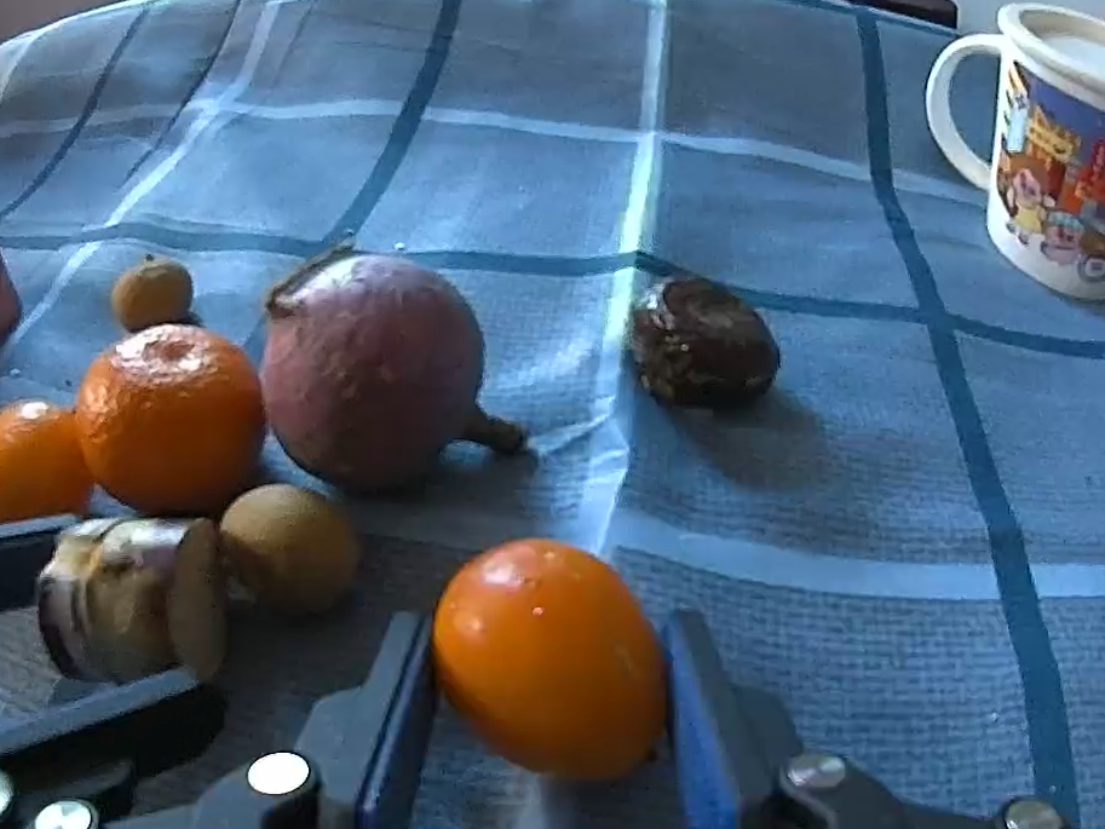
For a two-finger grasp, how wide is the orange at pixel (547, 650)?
0.031 m
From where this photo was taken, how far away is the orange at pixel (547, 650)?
0.103 m
